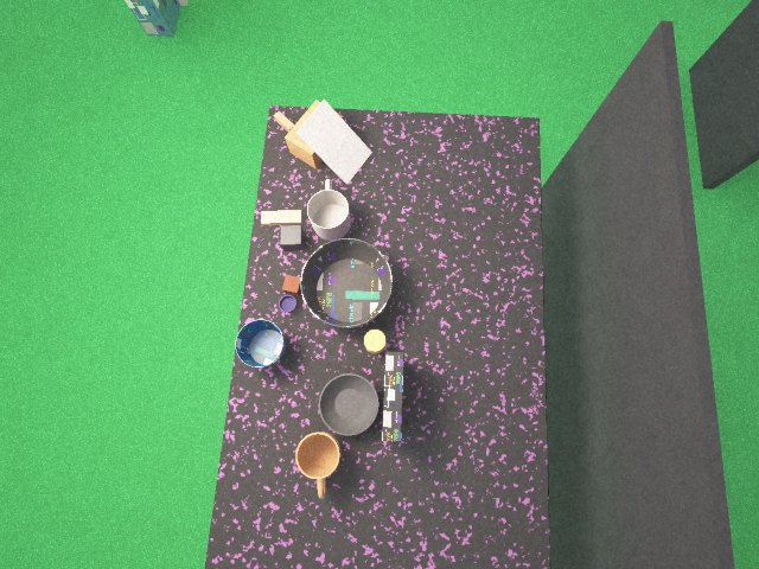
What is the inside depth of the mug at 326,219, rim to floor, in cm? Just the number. 6.5
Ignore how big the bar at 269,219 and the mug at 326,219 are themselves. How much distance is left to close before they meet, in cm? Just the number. 2.3
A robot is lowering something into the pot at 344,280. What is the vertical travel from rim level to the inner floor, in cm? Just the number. 6.7
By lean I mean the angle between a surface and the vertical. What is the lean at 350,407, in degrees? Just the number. 90
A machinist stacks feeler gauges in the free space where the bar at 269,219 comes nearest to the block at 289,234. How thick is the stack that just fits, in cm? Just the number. 1.8
